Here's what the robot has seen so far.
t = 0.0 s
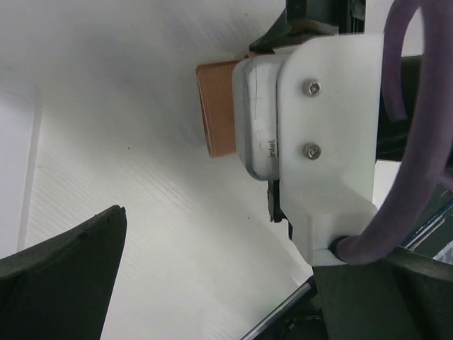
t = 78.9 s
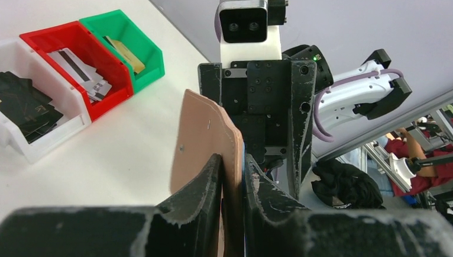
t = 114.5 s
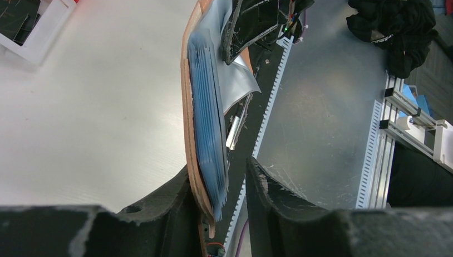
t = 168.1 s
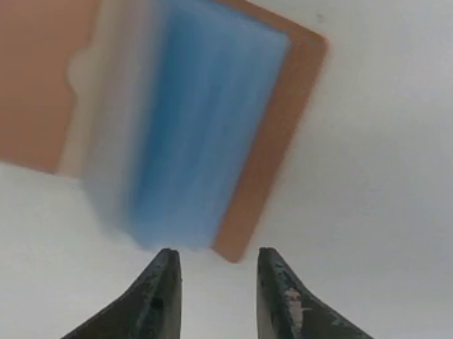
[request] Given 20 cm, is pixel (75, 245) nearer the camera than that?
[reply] No
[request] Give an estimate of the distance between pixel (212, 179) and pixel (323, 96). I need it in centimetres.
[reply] 5.5 cm
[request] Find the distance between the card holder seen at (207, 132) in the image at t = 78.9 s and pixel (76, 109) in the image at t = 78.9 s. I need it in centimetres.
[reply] 40.6 cm
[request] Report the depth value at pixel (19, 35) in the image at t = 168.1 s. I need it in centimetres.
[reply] 22.9 cm
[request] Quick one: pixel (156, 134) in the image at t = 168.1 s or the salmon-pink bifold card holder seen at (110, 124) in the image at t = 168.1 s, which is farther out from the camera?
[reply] The salmon-pink bifold card holder seen at (110, 124) in the image at t = 168.1 s
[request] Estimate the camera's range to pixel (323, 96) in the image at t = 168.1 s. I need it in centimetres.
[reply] 21.8 cm
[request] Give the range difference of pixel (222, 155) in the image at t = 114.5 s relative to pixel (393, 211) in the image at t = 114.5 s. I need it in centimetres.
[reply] 7.8 cm
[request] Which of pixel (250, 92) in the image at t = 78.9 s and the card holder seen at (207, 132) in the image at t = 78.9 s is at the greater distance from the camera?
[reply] Pixel (250, 92) in the image at t = 78.9 s
